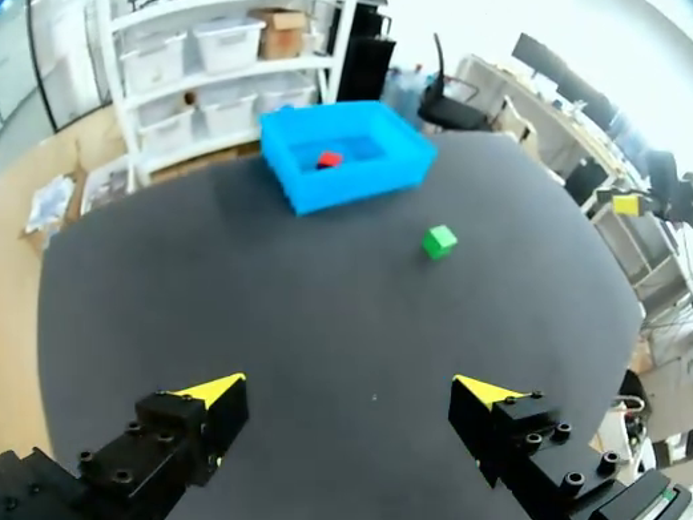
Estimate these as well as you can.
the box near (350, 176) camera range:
349 mm.
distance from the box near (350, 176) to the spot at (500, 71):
2533 mm.
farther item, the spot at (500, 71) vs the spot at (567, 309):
The spot at (500, 71).
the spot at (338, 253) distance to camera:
345 mm.
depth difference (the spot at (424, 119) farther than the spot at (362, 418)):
1148 mm.
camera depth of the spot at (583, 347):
336 mm.
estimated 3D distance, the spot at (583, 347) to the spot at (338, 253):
445 mm.
